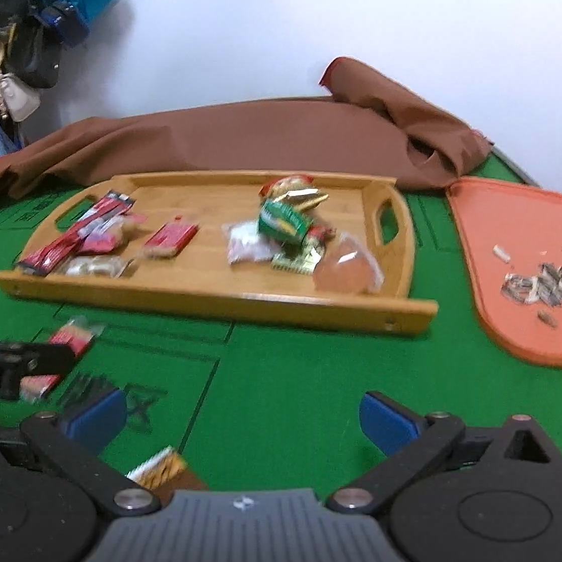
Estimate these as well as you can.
A card covers exactly one half of the image, left or right. Which half must it be if the part of the orange board located at <533, 223> is showing? left
To tow the orange board located at <533, 223> toward the nearer side edge of the picture, do you pull it right? yes
